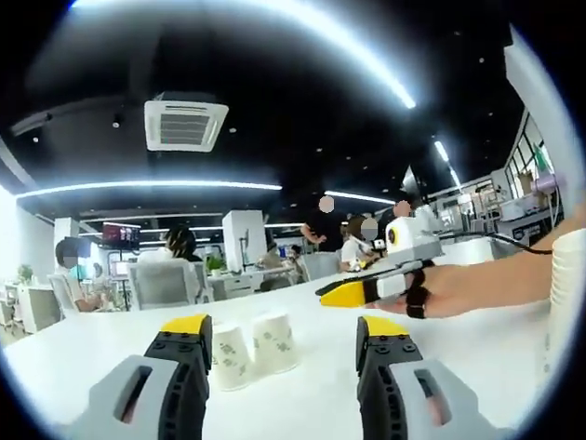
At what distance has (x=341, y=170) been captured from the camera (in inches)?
163.22

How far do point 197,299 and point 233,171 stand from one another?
2786 mm

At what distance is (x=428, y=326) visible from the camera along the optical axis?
0.24 metres

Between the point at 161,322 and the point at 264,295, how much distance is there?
502 mm

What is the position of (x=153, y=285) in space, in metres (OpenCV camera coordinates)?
(-0.870, 0.394, 0.949)

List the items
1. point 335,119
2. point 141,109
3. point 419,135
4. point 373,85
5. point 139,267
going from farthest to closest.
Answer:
1. point 419,135
2. point 335,119
3. point 373,85
4. point 141,109
5. point 139,267

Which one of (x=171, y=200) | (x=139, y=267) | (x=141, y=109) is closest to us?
(x=139, y=267)

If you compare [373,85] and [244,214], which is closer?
[373,85]

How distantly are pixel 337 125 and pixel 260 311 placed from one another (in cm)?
280.1

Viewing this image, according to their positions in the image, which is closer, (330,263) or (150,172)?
(330,263)

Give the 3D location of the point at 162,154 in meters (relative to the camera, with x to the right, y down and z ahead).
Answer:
(-2.050, -1.060, 2.497)

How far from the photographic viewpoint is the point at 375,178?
4.67 metres

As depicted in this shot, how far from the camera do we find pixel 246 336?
36.6 cm

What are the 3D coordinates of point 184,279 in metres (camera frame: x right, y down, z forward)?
(-0.677, 0.366, 1.059)

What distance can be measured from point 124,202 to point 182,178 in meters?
2.14

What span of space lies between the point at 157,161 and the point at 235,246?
139.14 inches

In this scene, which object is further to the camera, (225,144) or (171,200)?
(171,200)

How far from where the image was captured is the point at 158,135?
182.1 centimetres

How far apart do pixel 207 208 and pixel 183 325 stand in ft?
18.95

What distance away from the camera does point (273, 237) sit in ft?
19.94

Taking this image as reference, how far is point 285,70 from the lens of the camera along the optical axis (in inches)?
64.19

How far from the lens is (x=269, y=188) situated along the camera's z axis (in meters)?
4.47

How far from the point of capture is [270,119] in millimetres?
2379
